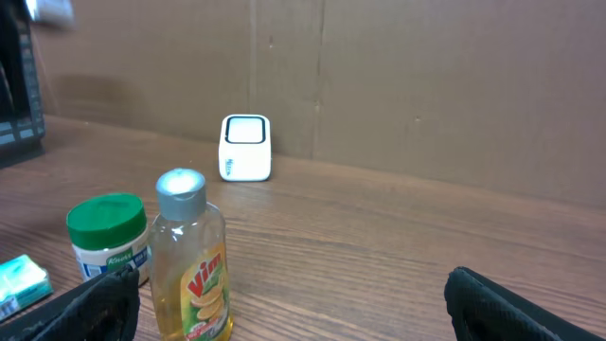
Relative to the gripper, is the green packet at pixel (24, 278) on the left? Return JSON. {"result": true}
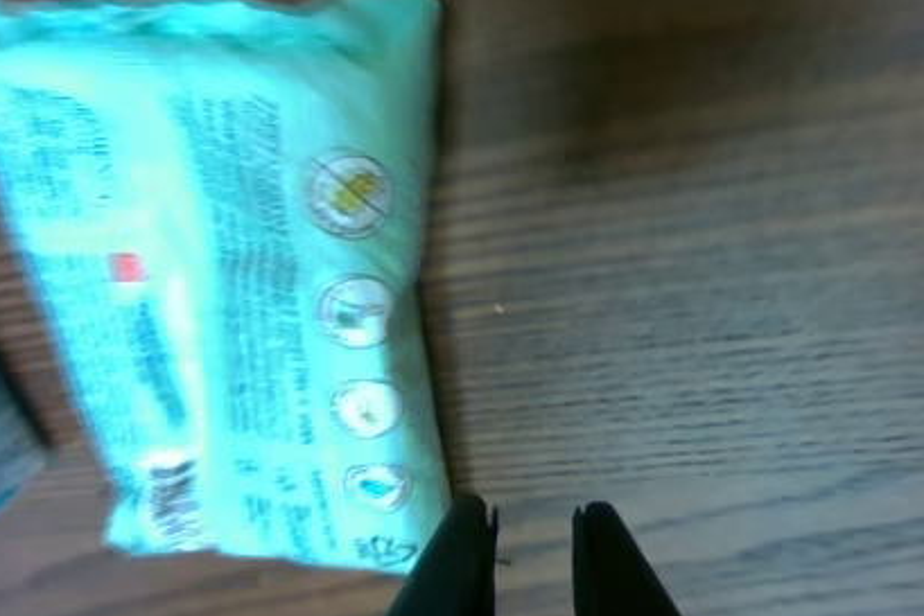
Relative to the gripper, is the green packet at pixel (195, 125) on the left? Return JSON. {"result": true}
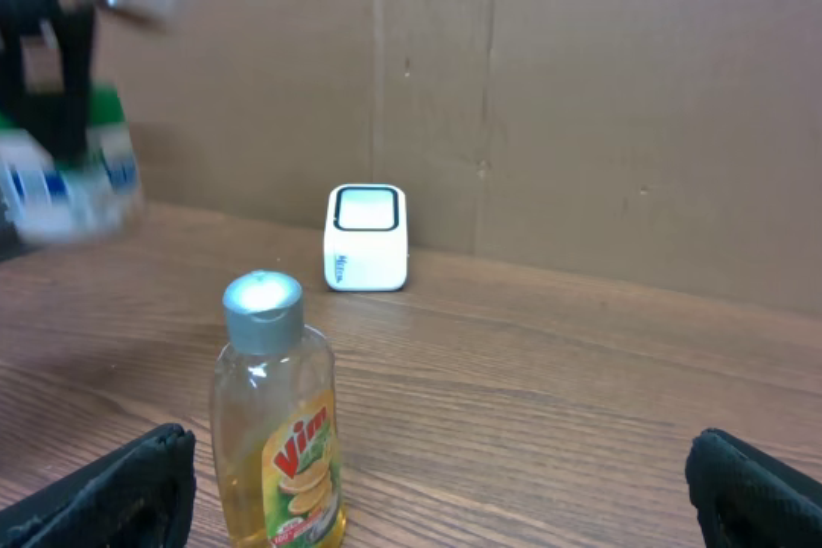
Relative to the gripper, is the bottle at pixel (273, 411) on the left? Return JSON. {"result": true}
